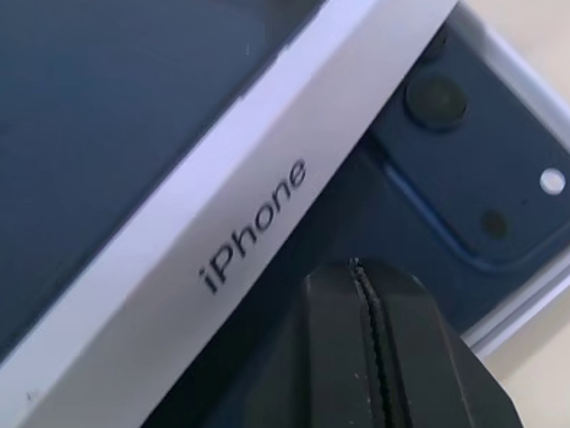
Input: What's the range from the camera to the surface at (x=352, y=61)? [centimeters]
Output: 10.0 centimeters
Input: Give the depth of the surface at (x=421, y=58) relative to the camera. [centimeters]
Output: 14.0 centimeters
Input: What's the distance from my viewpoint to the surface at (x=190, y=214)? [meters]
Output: 0.082 meters
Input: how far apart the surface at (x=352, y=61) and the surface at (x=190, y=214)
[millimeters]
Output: 40 millimeters
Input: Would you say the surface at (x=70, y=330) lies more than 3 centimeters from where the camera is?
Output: yes
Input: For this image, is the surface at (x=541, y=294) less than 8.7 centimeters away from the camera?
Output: no
